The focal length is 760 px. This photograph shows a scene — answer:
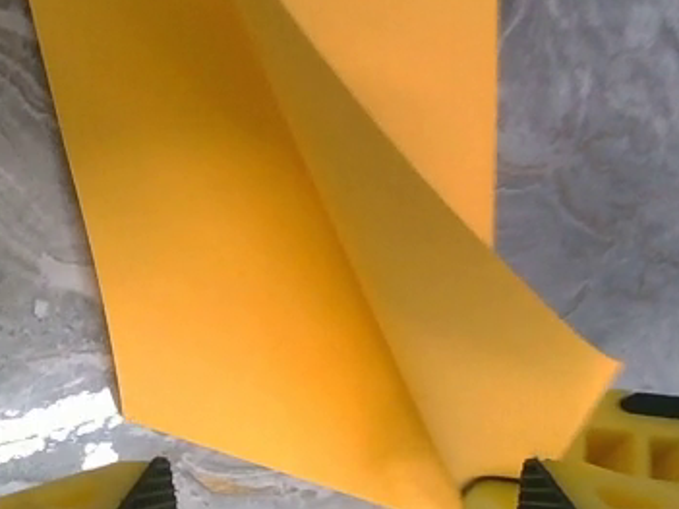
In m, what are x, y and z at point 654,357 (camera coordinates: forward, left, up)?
(0.313, -0.129, -0.042)

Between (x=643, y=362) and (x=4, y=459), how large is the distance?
0.831 ft

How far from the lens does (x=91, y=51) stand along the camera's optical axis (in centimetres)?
11.4

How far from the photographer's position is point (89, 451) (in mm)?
133

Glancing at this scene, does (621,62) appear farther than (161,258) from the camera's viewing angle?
Yes

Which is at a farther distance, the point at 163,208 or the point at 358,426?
the point at 358,426

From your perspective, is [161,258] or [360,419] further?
[360,419]

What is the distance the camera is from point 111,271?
0.413 ft

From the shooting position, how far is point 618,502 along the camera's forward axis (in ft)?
0.257

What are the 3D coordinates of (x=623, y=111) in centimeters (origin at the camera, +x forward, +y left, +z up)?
(24.3, -9.2, 4.6)

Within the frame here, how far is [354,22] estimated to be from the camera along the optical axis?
15.0 cm

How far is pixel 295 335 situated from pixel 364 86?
0.054m

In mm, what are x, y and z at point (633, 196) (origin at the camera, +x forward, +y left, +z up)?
(263, -102, 20)

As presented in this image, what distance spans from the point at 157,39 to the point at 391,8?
0.056m

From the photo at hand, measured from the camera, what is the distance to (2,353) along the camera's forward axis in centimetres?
11.7

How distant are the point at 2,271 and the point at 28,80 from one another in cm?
2.9

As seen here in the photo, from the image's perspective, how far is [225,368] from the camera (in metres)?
0.148

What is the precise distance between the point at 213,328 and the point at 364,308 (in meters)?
0.037

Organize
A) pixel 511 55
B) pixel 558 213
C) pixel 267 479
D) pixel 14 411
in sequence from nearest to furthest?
pixel 14 411 → pixel 267 479 → pixel 511 55 → pixel 558 213

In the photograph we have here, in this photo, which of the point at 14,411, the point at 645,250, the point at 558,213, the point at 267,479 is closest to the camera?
the point at 14,411

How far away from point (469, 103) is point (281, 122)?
61 mm

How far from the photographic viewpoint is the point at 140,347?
0.133m

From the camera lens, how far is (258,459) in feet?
0.531
